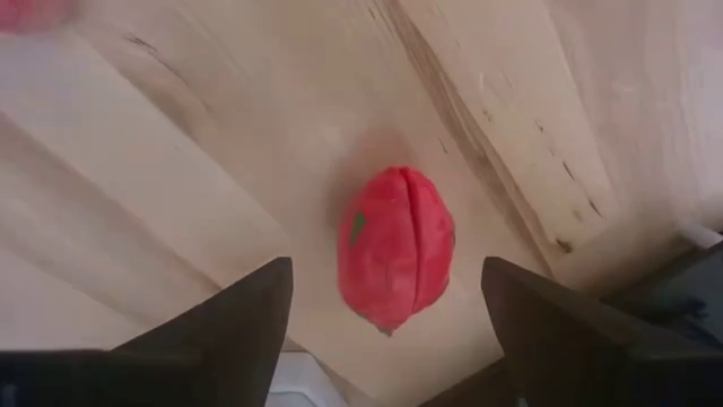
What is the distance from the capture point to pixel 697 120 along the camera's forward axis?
0.578 ft

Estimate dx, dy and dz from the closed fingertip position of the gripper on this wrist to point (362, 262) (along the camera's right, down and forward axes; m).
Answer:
(-0.009, 0.002, 0.022)

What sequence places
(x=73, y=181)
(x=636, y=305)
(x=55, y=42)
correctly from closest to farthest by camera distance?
(x=55, y=42), (x=73, y=181), (x=636, y=305)

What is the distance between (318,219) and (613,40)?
146 millimetres

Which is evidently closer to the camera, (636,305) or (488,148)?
(488,148)

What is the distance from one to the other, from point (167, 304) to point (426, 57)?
166mm

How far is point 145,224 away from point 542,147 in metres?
0.182

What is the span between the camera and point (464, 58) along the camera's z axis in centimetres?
14.4

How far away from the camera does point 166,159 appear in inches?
5.70

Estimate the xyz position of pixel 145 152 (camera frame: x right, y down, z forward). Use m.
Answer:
(-0.083, -0.021, 0.142)

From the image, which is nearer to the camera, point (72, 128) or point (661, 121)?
point (72, 128)

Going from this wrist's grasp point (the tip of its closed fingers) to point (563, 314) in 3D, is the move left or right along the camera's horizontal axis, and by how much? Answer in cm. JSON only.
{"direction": "right", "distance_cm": 3.0}

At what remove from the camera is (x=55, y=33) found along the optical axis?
0.119 m

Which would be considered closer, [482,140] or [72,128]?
[72,128]

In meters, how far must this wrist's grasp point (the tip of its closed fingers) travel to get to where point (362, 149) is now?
0.064

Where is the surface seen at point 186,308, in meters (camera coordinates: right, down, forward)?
(-0.086, 0.052, 0.184)

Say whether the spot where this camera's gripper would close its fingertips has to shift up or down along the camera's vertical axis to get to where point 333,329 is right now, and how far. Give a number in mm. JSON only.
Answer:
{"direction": "down", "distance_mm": 52}

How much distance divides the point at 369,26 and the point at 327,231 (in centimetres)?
8.9

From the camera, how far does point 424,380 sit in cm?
24.4

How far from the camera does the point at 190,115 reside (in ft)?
0.453

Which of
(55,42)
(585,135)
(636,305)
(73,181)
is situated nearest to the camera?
(55,42)

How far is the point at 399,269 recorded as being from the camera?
0.127 meters

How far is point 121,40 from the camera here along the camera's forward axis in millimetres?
123

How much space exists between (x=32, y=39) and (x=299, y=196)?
105 mm

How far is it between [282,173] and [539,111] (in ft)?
0.378

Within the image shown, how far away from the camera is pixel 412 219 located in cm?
12.8

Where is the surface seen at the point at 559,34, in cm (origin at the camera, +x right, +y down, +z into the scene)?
(8.1, -6.8, 14.5)
